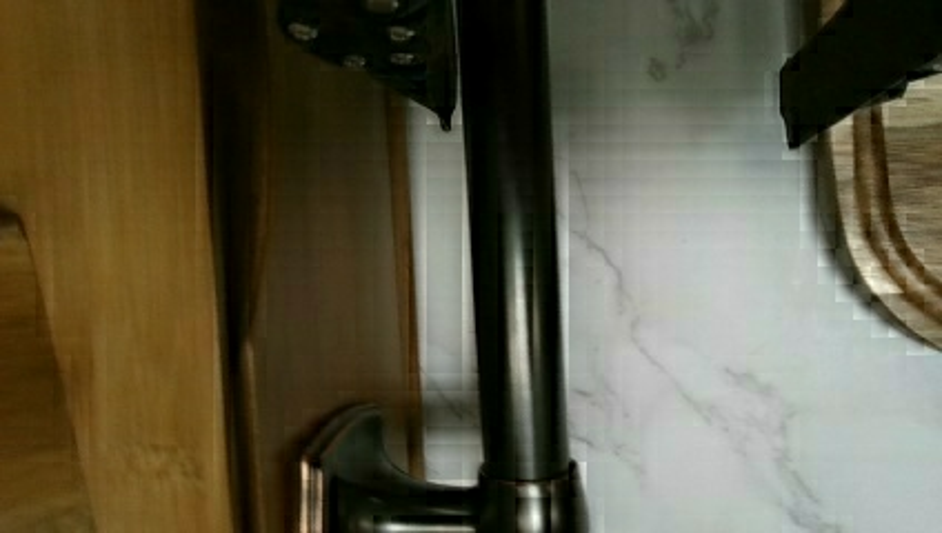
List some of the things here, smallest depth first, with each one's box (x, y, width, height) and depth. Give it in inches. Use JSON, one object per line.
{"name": "wooden cutting board", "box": [0, 211, 93, 322], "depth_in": 4.9}
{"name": "wooden cabinet door", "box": [0, 0, 418, 533], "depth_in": 4.9}
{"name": "black metal handle", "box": [298, 0, 291, 533], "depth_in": 6.3}
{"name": "wooden cutting board", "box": [818, 76, 124, 273], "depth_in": 8.0}

